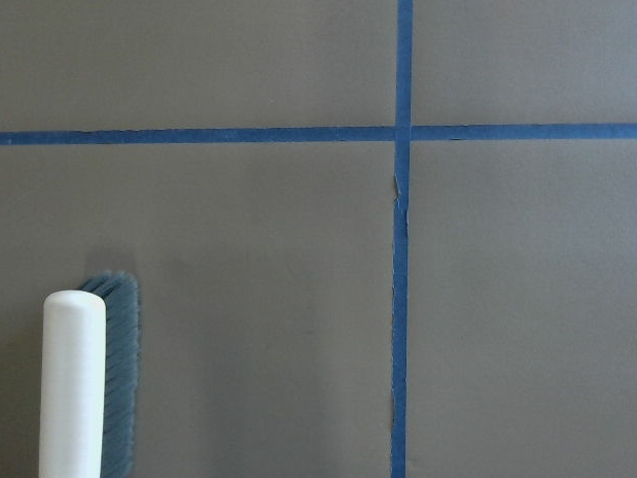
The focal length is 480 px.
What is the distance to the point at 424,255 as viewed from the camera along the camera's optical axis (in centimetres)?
32.6

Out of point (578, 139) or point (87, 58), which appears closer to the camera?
point (578, 139)

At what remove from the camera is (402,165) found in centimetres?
32.6

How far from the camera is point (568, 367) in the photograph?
319 millimetres

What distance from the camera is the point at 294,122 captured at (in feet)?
1.090

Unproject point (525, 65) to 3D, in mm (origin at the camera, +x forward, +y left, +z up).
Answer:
(316, -138, 116)

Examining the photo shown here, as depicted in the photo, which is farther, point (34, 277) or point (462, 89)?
point (34, 277)

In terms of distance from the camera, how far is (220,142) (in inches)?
13.29

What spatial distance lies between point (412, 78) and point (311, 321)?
7.15 inches

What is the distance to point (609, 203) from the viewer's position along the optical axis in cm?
31.4

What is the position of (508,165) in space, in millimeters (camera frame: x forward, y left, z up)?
(319, -128, 50)

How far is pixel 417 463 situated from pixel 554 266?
164 millimetres

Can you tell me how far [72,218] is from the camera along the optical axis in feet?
1.149

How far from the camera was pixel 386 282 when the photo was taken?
32.9 centimetres

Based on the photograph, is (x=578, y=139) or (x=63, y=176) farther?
(x=63, y=176)

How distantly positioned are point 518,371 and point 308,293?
5.98 inches

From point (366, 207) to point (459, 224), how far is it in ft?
0.209

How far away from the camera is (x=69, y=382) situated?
292 millimetres

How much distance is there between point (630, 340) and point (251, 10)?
1.120 feet

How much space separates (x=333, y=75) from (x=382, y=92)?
35 millimetres

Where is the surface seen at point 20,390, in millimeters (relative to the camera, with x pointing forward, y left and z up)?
(359, 225, -115)
